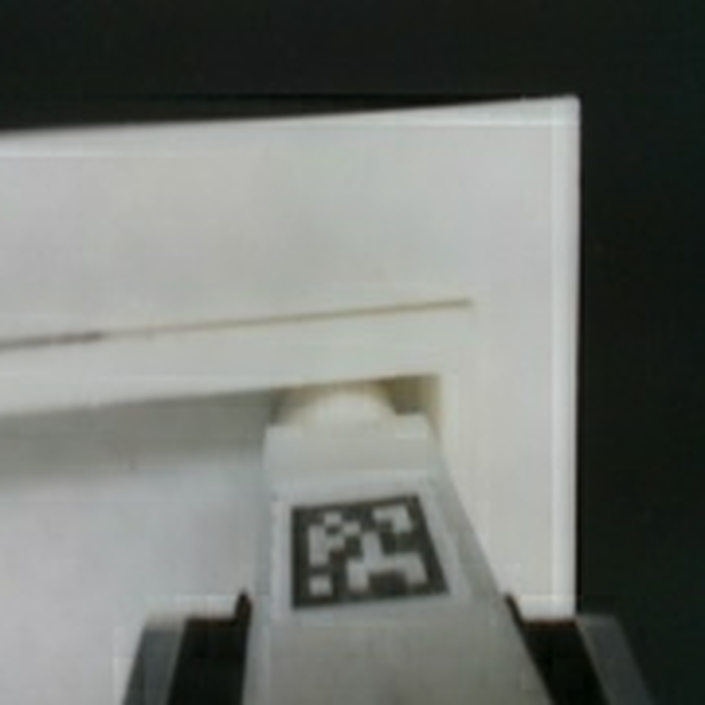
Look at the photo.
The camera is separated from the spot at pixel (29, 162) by 11.0 cm.
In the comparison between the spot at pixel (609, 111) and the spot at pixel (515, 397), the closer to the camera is the spot at pixel (515, 397).
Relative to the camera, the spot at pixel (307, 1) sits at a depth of 13.8 cm.
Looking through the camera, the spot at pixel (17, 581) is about 14.5 cm away.
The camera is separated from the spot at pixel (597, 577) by 15.8 cm.
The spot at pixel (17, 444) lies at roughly 14.1 cm from the camera.
